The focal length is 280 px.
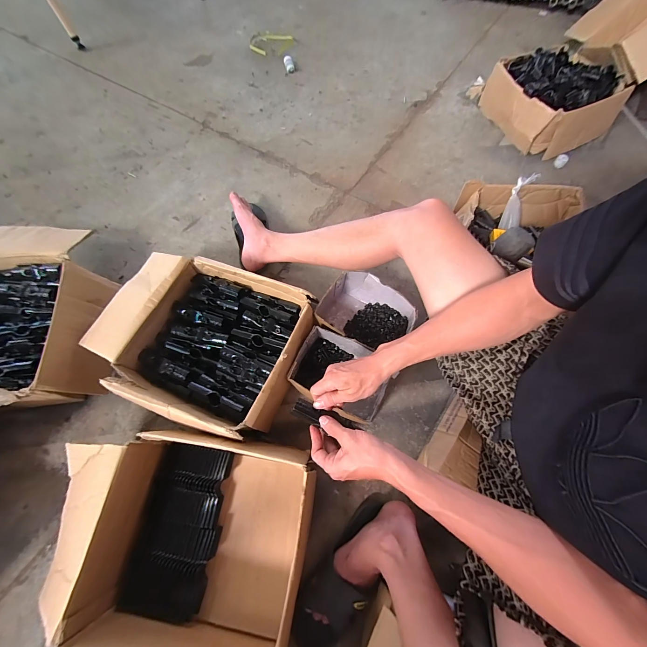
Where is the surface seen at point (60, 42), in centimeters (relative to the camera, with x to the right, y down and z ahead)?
(-111.5, -119.2, 118.0)

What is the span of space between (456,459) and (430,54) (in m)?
1.537

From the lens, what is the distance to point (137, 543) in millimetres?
511

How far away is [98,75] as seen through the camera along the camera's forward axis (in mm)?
1099

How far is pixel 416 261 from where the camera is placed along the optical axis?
20.58 inches

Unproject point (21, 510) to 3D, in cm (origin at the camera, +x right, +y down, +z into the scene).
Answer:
(-61.5, 38.1, 56.6)

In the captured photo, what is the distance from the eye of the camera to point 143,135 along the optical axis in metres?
0.984

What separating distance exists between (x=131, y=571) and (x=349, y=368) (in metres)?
0.534

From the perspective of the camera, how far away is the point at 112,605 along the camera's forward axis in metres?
0.480

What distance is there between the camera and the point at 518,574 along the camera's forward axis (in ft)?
0.884

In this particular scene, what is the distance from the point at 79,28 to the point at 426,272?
1.759m

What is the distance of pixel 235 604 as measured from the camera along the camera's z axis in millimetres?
489

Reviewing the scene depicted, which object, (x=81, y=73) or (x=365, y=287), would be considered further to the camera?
(x=81, y=73)

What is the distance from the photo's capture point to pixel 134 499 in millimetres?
515

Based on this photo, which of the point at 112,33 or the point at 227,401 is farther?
the point at 112,33

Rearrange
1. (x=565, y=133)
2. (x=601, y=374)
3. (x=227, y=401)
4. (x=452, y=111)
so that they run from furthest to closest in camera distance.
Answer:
(x=452, y=111) → (x=565, y=133) → (x=227, y=401) → (x=601, y=374)

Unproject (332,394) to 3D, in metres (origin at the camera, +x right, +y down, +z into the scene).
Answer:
(0.015, 0.113, 0.444)

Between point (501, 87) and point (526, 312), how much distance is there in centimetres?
96.4

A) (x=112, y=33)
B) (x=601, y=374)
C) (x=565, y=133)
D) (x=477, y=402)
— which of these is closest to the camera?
(x=601, y=374)

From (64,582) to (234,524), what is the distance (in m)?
0.253

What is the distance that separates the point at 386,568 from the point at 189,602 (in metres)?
0.358

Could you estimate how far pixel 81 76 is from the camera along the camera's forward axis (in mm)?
1094

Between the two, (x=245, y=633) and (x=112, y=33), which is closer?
(x=245, y=633)
